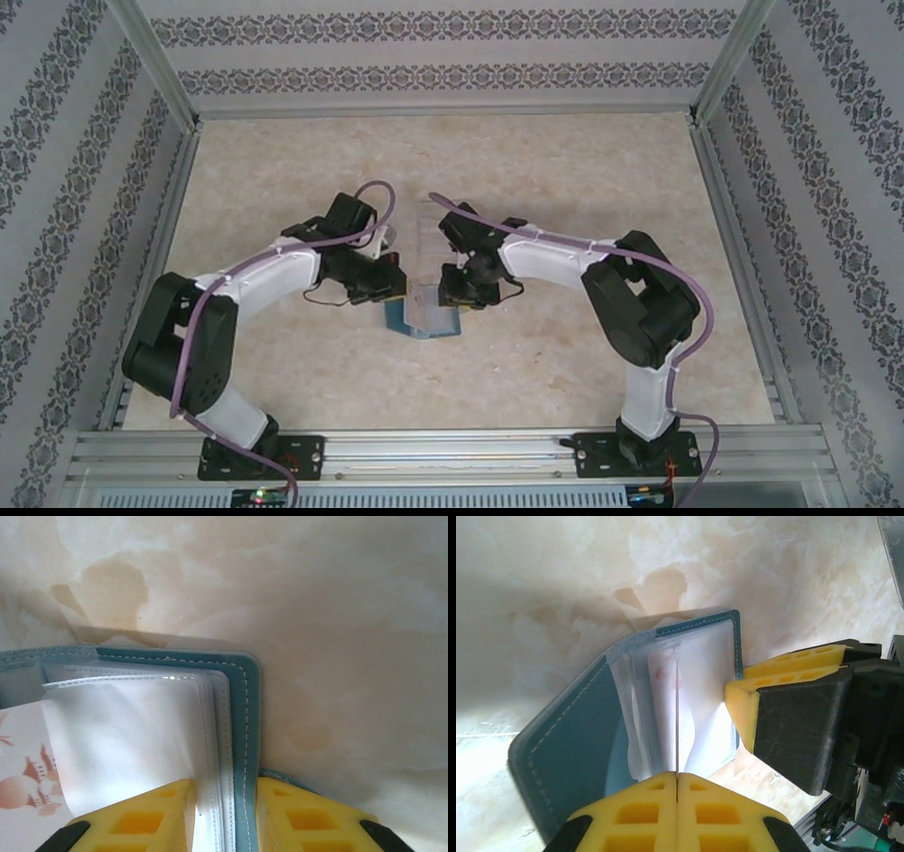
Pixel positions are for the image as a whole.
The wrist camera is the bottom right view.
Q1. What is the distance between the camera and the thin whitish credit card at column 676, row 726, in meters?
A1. 0.144 meters

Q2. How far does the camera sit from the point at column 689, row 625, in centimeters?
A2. 14.5 centimeters

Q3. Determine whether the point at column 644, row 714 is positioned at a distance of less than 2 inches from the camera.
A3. Nope

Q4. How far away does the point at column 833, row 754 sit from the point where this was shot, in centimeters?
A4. 12.2 centimeters

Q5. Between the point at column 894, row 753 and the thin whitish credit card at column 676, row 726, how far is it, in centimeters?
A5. 9.2 centimeters

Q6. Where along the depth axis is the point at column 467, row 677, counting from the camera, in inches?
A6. 3.9 inches

